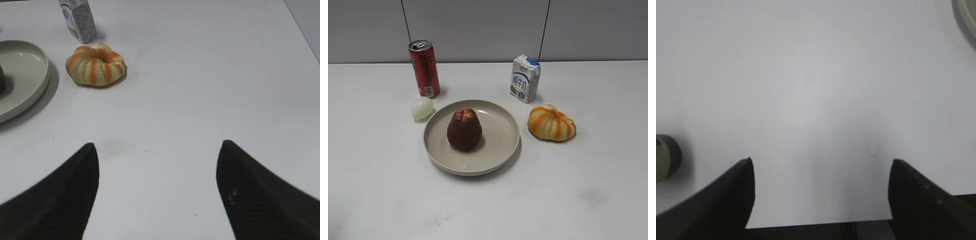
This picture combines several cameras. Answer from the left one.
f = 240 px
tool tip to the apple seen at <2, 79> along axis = 13 inches.
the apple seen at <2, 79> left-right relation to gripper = Left.
